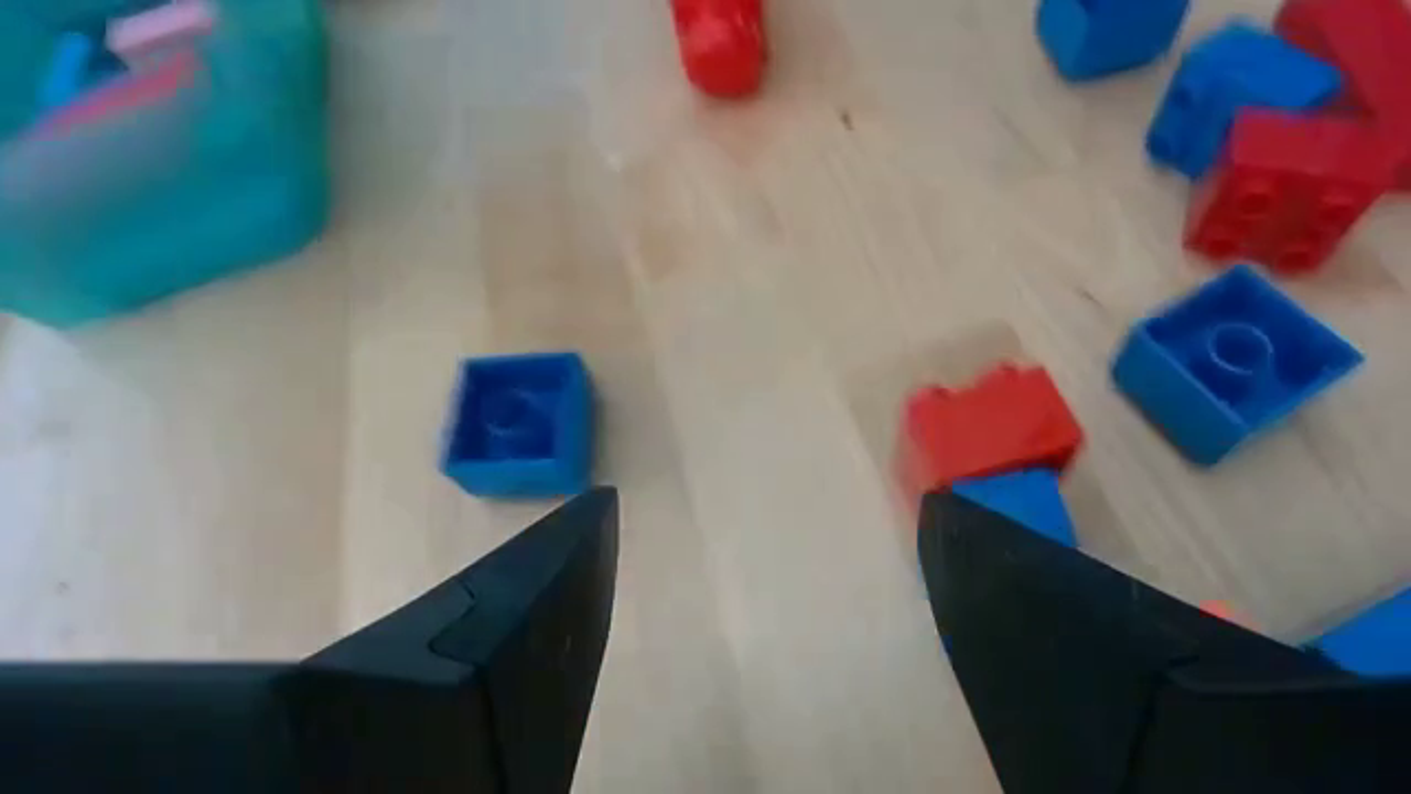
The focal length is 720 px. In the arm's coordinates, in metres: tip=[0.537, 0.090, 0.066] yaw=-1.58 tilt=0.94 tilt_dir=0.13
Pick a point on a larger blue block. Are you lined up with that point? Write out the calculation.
Larger blue block: at (1246, 69)
Spot straight below the gripper: (810, 639)
Gap right in the picture ~ 0.123 m
Gap up in the picture ~ 0.124 m
Picture right, in the arm's axes = (cos(yaw), sin(yaw)) = (cos(-1.58), sin(-1.58)) = (-0.009, -1.000)
Picture up, in the arm's axes = (-sin(yaw), cos(yaw)) = (1.000, -0.009)
Move = gap right * picture right + gap up * picture up = 0.123 * (-0.009, -1.000) + 0.124 * (1.000, -0.009) = (0.123, -0.124) m
New position = tip + move = (0.537, 0.090) + (0.123, -0.124) = (0.660, -0.034) m
Length of the move = sqrt(0.123**2 + (-0.124)**2) = 0.175 m
Lined up (within 0.02 m)? 0.175 >= 0.02, so no
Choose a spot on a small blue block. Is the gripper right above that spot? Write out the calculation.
Small blue block: at (1226, 360)
Spot straight below the gripper: (810, 639)
Gap right in the picture ~ 0.099 m
Gap up in the picture ~ 0.051 m
Picture right, in the arm's axes = (cos(yaw), sin(yaw)) = (cos(-1.58), sin(-1.58)) = (-0.009, -1.000)
Picture up, in the arm's axes = (-sin(yaw), cos(yaw)) = (1.000, -0.009)
Move = gap right * picture right + gap up * picture up = 0.099 * (-0.009, -1.000) + 0.051 * (1.000, -0.009) = (0.050, -0.099) m
New position = tip + move = (0.537, 0.090) + (0.050, -0.099) = (0.587, -0.009) m
Length of the move = sqrt(0.050**2 + (-0.099)**2) = 0.111 m
Lined up (within 0.02 m)? 0.111 >= 0.02, so no
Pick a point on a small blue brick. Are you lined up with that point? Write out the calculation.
Small blue brick: at (1370, 642)
Spot straight below the gripper: (810, 639)
Gap right in the picture ~ 0.095 m
Gap up in the picture ~ -0.012 m
Picture right, in the arm's axes = (cos(yaw), sin(yaw)) = (cos(-1.58), sin(-1.58)) = (-0.009, -1.000)
Picture up, in the arm's axes = (-sin(yaw), cos(yaw)) = (1.000, -0.009)
Move = gap right * picture right + gap up * picture up = 0.095 * (-0.009, -1.000) + (-0.012) * (1.000, -0.009) = (-0.013, -0.095) m
New position = tip + move = (0.537, 0.090) + (-0.013, -0.095) = (0.524, -0.005) m
Length of the move = sqrt((-0.013)**2 + (-0.095)**2) = 0.096 m
Lined up (within 0.02 m)? 0.096 >= 0.02, so no
